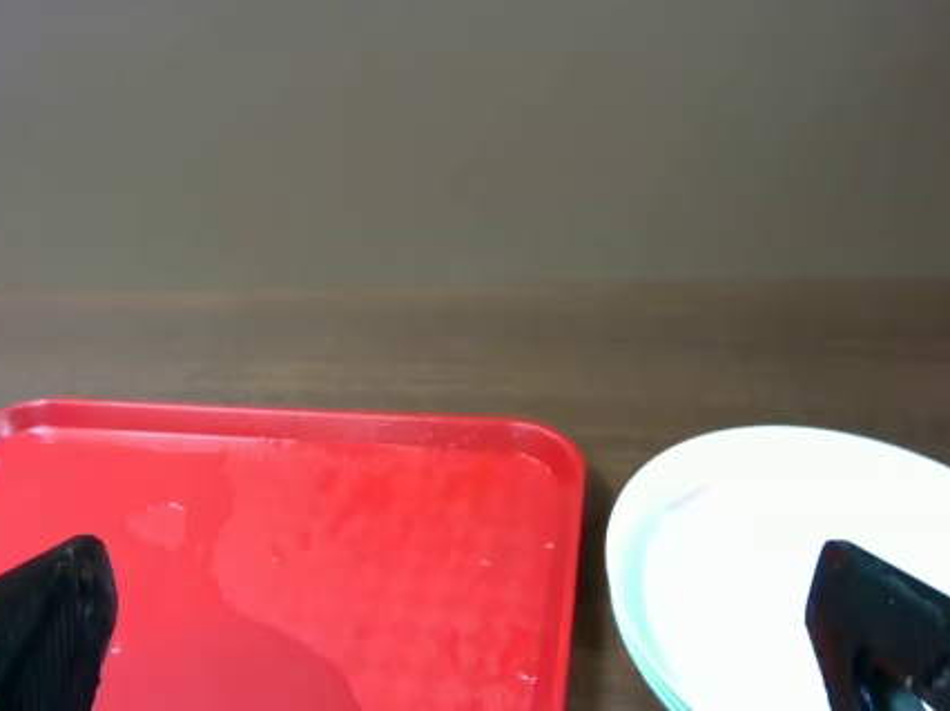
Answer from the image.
State whether the white plate at <748, 495> appears left or right of the gripper.
(A) right
(B) left
A
How big is the sideways gap from the hand to the red tray at <342, 544>, and which way?
(A) right 0.061 metres
(B) left 0.061 metres
B
Estimate depth: the red tray at <342, 544>.
(A) 0.359 metres
(B) 0.199 metres
A
How far away does the white plate at <748, 495> sit from the point where this was shot?
(A) 0.345 metres
(B) 0.676 metres
A
